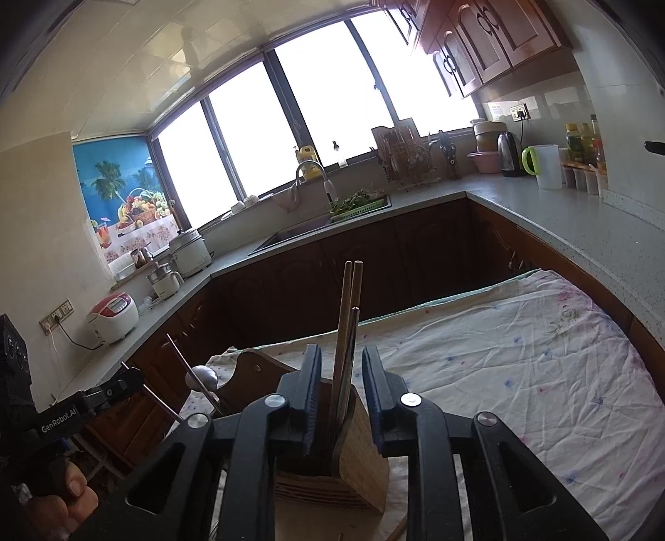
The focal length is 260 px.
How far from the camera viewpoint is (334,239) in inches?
46.28

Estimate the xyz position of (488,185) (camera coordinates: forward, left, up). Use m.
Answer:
(0.914, -0.657, 0.435)

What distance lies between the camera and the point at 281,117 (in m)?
1.579

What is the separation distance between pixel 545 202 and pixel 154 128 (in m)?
2.855

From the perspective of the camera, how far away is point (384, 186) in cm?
147.5

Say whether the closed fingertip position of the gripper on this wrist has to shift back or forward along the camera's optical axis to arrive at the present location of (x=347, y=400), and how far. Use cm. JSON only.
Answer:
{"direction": "forward", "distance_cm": 2.9}

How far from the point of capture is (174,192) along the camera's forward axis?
74.92 inches

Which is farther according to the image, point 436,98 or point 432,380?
point 436,98

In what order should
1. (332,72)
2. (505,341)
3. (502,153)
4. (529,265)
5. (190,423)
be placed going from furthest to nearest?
(332,72)
(502,153)
(529,265)
(505,341)
(190,423)

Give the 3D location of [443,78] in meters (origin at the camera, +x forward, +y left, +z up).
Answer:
(1.097, -0.655, 1.283)

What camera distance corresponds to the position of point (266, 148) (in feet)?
5.615

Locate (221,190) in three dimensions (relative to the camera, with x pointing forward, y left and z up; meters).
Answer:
(1.894, 0.979, 0.800)

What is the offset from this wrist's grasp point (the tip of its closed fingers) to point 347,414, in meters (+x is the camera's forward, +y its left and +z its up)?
(0.031, -0.005, -0.052)

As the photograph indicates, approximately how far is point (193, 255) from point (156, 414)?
1119mm

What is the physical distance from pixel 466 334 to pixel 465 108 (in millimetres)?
1755

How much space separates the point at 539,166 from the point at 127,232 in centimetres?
243.0

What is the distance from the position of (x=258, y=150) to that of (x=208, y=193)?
0.596 metres

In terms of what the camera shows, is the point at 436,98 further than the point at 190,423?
Yes

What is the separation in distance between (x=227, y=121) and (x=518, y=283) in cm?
219.7

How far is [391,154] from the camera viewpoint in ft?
4.157

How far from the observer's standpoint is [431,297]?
4.044ft

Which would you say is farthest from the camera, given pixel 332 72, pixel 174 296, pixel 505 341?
pixel 332 72

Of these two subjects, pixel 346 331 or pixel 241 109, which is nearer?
pixel 346 331

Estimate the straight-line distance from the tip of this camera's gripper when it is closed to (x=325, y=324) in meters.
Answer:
1.290

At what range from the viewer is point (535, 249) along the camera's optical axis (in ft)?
1.624

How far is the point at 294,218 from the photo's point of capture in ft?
5.589

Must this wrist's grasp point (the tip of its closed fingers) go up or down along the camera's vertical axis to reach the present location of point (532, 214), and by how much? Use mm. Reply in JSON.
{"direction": "up", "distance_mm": 221}
